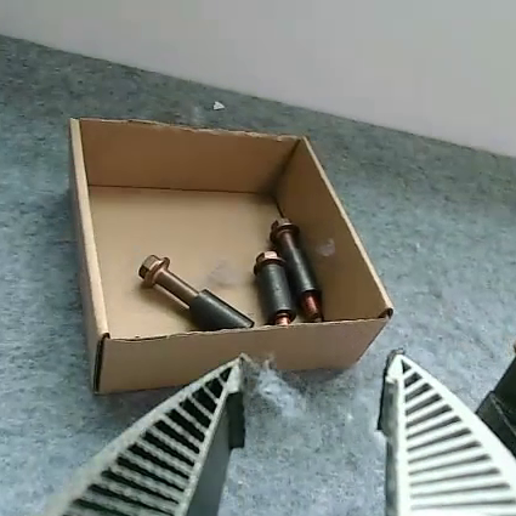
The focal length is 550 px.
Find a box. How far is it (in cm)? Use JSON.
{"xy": [186, 194], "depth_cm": 37.3}
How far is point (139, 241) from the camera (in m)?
0.34
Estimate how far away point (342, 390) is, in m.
0.31
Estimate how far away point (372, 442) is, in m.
0.30
